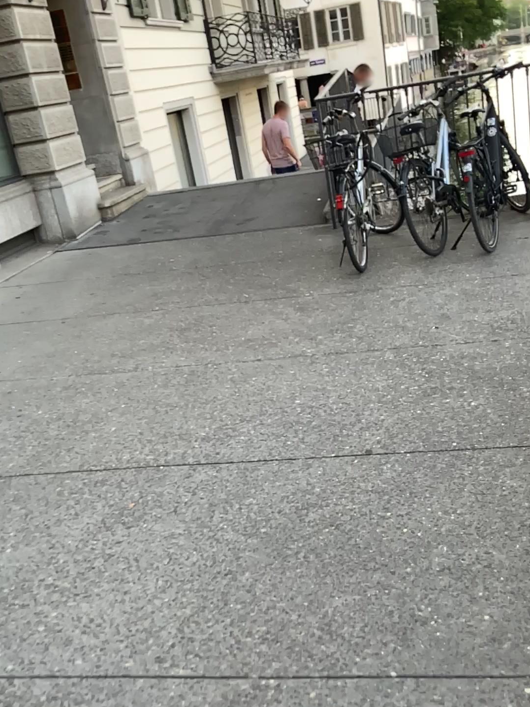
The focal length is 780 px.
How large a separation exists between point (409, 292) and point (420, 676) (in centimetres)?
319

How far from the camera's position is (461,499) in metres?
2.56

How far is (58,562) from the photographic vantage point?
2.59m

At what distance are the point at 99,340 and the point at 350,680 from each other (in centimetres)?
333

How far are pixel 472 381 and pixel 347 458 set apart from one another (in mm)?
811

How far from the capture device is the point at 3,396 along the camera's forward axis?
166 inches

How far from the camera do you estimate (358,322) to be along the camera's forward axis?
14.5ft

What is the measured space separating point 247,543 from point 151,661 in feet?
1.79

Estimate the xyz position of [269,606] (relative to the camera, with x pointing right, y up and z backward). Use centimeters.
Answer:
(1, -71, -221)

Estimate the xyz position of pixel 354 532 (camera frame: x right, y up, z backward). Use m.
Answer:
(0.28, -0.57, -2.49)

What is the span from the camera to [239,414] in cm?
350

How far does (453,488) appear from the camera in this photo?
8.63 ft

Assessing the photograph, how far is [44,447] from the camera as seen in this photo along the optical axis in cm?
349

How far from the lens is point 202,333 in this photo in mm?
4678

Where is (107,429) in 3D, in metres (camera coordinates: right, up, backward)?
(-0.71, -0.34, -3.58)

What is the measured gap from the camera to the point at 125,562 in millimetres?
2532
